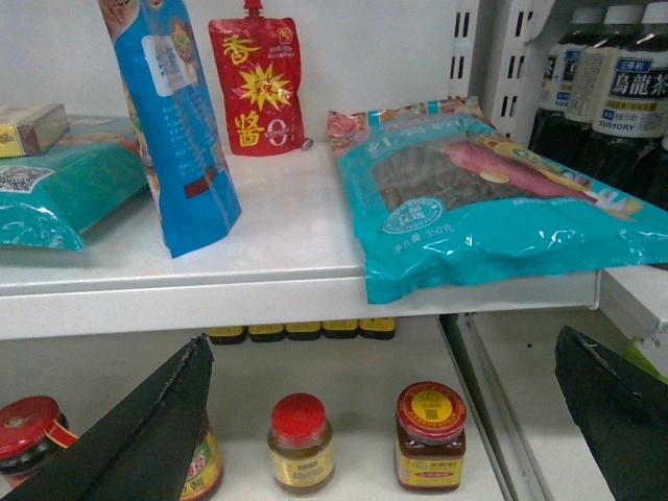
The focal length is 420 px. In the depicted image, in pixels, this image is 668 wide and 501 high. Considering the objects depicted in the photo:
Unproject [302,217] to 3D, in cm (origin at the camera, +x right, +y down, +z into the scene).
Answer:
(-3.4, -3.6, 35.3)

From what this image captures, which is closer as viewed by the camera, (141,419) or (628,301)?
(141,419)

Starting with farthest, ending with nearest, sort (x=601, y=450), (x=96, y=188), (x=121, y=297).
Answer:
(x=96, y=188), (x=121, y=297), (x=601, y=450)

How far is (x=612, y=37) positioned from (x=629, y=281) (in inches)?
10.12

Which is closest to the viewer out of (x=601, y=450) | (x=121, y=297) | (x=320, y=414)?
(x=601, y=450)

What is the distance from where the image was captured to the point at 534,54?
1.763 feet

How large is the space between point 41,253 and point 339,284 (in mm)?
219

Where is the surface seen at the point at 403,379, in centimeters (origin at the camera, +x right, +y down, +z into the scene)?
(8.7, 17.0, 60.4)

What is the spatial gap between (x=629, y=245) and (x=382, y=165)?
8.25 inches

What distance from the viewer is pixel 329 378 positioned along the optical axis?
607 millimetres

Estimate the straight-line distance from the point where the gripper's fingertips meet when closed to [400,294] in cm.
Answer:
15.0

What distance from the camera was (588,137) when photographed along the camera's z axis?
0.458 m

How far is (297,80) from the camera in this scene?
50.1 cm

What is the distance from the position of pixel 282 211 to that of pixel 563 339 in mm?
293

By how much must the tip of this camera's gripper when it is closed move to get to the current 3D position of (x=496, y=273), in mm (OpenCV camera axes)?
(83, -15, 152)

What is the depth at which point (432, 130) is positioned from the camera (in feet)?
1.378

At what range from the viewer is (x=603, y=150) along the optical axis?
421 millimetres

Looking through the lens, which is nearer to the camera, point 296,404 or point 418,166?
point 418,166

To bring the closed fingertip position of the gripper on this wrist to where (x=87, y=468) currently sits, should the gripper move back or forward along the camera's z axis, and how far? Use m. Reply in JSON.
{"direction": "back", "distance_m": 0.038}

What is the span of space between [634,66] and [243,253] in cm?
38.3

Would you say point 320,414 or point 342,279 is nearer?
point 342,279

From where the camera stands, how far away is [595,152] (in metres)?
0.430

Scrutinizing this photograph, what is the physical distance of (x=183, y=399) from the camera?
3.29 inches

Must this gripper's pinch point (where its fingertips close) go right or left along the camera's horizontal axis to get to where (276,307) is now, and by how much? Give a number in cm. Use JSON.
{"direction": "left", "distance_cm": 5.2}

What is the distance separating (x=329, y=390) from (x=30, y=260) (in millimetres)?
399

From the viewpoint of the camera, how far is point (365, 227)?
0.293 m

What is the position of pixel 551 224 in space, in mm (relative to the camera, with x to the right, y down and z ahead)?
(126, -22, 253)
